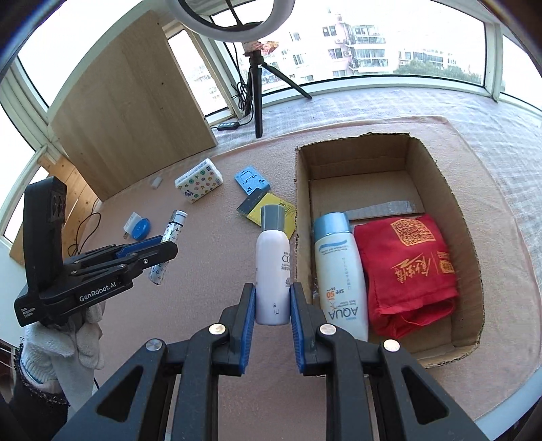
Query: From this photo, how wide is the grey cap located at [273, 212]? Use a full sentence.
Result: The grey cap located at [273, 212] has a width of 1.4 cm.
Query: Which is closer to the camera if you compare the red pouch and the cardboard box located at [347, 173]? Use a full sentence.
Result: Looking at the red pouch and the cardboard box located at [347, 173], the camera sits closer to the red pouch.
